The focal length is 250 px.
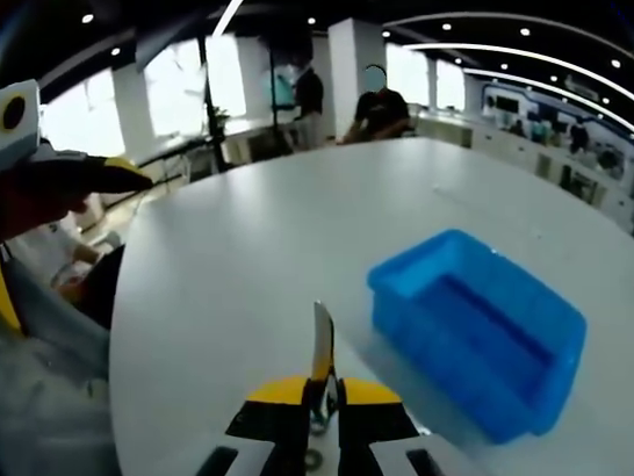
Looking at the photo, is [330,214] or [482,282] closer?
[482,282]

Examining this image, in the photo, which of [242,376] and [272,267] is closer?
[242,376]

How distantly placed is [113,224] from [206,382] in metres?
3.42

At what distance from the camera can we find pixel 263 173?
59.7 centimetres

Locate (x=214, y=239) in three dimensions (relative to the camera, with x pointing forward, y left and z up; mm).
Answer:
(338, 150, -1)

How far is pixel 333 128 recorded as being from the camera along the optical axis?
4.11 metres

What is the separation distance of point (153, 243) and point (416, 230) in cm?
41.5

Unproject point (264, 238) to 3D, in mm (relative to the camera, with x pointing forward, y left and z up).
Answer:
(327, 71, 0)

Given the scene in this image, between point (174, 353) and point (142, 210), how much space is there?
49.0cm

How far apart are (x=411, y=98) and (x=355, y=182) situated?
513.4 centimetres

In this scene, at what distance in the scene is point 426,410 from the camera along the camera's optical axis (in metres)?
0.12

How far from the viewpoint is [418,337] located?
5.69 inches

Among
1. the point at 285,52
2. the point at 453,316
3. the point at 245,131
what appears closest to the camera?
the point at 453,316

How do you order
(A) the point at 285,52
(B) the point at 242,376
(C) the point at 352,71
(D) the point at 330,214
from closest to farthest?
(B) the point at 242,376
(D) the point at 330,214
(A) the point at 285,52
(C) the point at 352,71

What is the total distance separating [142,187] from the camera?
16.3 cm

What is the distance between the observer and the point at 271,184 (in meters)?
0.52

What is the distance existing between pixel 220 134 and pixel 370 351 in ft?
2.93

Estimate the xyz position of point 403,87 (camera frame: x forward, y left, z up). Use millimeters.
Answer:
(4117, -1722, 3113)

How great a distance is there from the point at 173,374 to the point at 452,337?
21.3 cm

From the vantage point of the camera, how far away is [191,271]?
0.912ft

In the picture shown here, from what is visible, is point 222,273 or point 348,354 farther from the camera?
point 222,273

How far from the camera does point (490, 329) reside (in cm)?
16.8

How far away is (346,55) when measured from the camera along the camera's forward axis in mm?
3005
